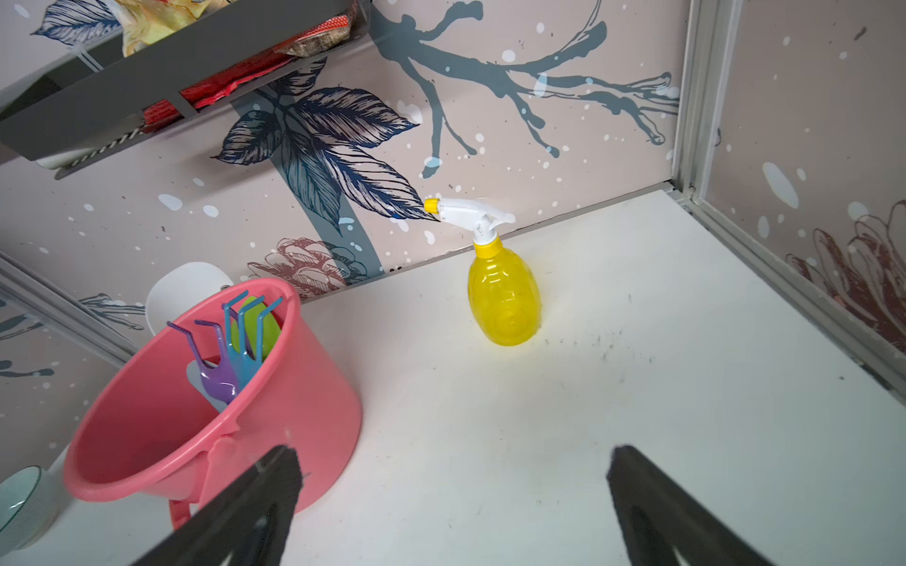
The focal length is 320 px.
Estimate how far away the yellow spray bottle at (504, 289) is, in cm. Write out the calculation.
Real size ≈ 18.3 cm
Opposite edges: (463, 199), (527, 339)
Size in pixels = sqrt((527 - 463)^2 + (339 - 199)^2) = 154 px
Distance from the camera = focal length * real size / size in pixels = 320 * 18.3 / 154 = 38.0 cm
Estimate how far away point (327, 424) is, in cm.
33.5
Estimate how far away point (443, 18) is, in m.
0.435
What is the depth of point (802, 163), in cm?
36.8
